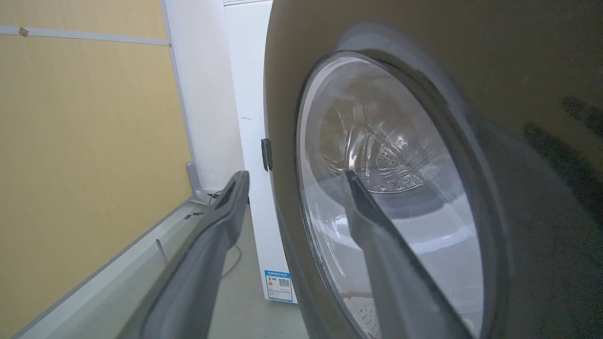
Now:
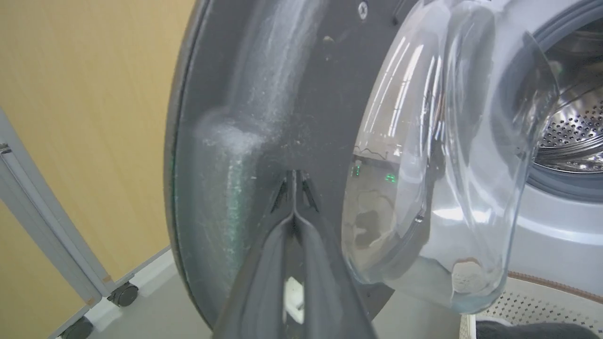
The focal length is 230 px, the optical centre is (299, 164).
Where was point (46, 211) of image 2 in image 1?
out of view
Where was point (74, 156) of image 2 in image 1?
out of view
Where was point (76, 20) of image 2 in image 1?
out of view
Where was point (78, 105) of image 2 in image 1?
out of view
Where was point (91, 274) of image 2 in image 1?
out of view
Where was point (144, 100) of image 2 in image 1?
out of view
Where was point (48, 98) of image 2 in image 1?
out of view
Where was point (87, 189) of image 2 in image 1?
out of view
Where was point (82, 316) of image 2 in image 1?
out of view
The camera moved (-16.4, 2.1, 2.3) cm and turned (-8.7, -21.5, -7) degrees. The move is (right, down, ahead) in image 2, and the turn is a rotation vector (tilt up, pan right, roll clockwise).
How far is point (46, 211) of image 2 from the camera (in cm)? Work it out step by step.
Match in image 1: out of view, so can't triangulate
Depth by eye ≈ 40.6 cm
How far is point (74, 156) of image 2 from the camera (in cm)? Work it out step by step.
Match in image 1: out of view, so can't triangulate
Depth by eye ≈ 41.3 cm
